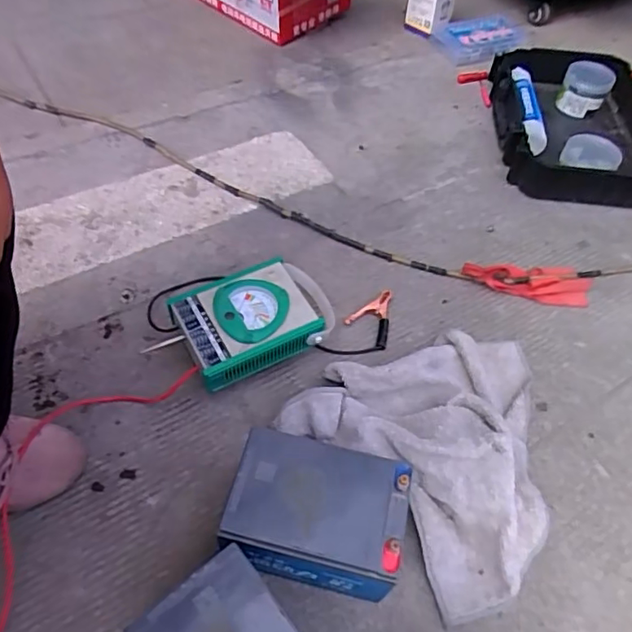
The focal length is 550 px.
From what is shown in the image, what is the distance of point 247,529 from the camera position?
0.437m

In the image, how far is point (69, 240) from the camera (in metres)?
0.725

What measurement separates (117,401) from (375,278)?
0.356 meters

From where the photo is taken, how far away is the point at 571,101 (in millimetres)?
1002

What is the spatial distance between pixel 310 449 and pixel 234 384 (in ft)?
0.520

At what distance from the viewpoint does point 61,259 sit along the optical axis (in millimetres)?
705

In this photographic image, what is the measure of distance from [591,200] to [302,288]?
0.520 meters

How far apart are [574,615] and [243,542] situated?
323mm

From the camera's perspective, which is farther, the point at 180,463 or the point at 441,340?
the point at 441,340

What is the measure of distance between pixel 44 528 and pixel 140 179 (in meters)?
0.493

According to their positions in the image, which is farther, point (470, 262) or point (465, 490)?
point (470, 262)

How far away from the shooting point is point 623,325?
719mm

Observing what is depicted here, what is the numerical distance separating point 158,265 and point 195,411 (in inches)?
8.55

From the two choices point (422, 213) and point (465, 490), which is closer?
point (465, 490)

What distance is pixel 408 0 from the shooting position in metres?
1.174

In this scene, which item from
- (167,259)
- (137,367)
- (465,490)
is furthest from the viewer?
(167,259)

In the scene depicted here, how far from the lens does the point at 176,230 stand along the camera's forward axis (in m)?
0.746

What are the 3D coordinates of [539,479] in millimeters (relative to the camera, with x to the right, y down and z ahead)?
(241, 176, 582)

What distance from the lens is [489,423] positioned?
52.0cm

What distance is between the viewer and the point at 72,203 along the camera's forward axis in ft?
2.494

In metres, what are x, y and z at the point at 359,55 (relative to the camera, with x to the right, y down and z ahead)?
(0.087, -0.520, 1.098)

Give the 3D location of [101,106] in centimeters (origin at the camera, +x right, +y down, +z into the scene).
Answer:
(-36.8, -36.0, 94.4)

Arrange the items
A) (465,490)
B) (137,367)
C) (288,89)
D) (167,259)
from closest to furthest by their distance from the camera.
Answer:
(465,490) < (137,367) < (167,259) < (288,89)
